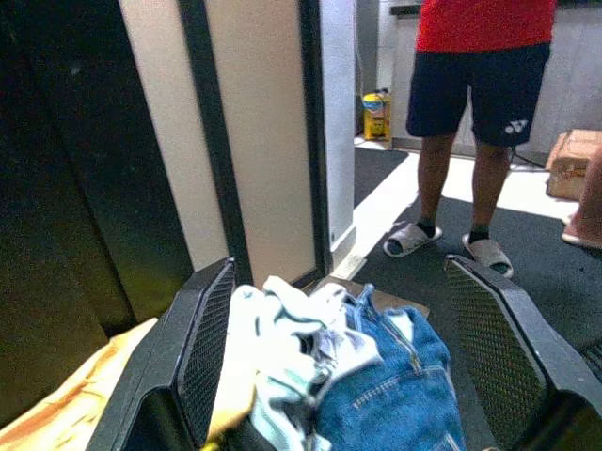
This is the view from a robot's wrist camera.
Prompt: What's the camera's distance to the spot at [312, 48], in centimetres?
Response: From the lens, the spot at [312, 48] is about 94.6 cm away.

Prompt: What's the camera's distance to the pale garment at [283, 339], in centimetres?
Response: From the lens, the pale garment at [283, 339] is about 28.0 cm away.

Prompt: What's the camera's distance to the spot at [509, 410], in centimetres?
Response: From the lens, the spot at [509, 410] is about 7.7 cm away.

Prompt: What's the camera's distance to the spot at [323, 278], in centimetres?
Response: From the lens, the spot at [323, 278] is about 125.9 cm away.

Prompt: What's the camera's distance to the spot at [114, 398], in centimetres?
Response: From the lens, the spot at [114, 398] is about 6.5 cm away.

